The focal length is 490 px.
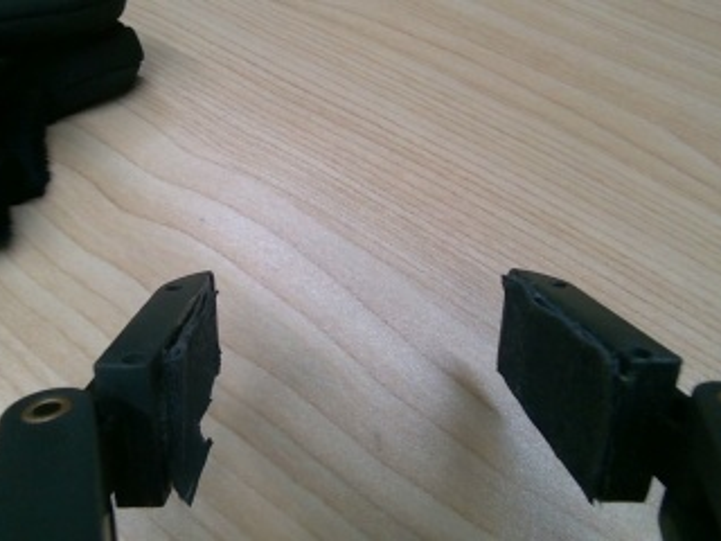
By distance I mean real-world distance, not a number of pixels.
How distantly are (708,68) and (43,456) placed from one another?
222mm

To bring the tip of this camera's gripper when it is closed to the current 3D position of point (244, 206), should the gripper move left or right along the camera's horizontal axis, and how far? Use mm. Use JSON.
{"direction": "left", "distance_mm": 32}

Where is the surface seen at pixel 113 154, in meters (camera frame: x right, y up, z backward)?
(-0.077, 0.036, -0.147)

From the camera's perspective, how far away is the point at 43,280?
12.3 centimetres

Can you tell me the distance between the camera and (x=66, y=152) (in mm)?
146

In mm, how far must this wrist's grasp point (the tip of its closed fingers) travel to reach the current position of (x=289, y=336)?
21

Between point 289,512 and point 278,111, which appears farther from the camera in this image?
point 278,111

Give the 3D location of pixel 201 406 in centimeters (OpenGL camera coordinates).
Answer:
(-2.7, -2.3, -8.0)

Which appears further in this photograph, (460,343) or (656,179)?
(656,179)

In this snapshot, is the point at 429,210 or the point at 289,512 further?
the point at 429,210

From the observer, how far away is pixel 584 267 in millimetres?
137

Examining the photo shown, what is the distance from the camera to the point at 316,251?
5.26 inches

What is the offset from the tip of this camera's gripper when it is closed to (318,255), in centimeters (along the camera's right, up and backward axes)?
(-1.0, 1.0, -2.0)

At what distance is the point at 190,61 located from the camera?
0.17 m

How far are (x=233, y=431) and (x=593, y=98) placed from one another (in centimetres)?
15.6

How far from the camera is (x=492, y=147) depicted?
157 mm

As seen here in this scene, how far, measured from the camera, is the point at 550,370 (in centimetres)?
8.1

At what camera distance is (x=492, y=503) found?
0.346 ft

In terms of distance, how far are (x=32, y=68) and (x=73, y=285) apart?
0.07 metres

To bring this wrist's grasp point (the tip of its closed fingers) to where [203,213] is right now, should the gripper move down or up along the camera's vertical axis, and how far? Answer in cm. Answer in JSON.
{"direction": "up", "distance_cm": 2.3}

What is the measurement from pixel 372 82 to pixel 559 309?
117 mm

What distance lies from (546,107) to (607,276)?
0.211 ft

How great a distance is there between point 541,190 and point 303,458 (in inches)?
4.01

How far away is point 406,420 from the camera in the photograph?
0.11m

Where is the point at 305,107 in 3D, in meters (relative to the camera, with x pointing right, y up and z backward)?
(-0.019, 0.054, -0.162)

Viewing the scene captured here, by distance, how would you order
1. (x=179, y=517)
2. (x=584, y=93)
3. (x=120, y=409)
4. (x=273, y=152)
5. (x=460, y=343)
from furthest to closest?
(x=584, y=93)
(x=273, y=152)
(x=460, y=343)
(x=179, y=517)
(x=120, y=409)

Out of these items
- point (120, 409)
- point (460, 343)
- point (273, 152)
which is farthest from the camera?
point (273, 152)
